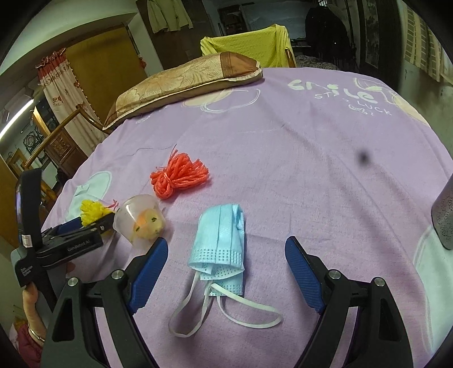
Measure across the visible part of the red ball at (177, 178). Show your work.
True size ≈ 5.7 cm
Edges: (160, 198), (192, 161)
Apparent size = sqrt((192 - 160)^2 + (198 - 161)^2) = 49 px
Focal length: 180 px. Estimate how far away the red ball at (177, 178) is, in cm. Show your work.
Distance from the camera = focal length * true size / apparent size = 180 * 5.7 / 49 = 20.9 cm
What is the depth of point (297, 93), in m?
0.318
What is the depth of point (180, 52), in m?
1.625
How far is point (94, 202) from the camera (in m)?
0.179
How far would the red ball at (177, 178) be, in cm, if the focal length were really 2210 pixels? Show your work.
Distance from the camera = focal length * true size / apparent size = 2210 * 5.7 / 49 = 257.1 cm
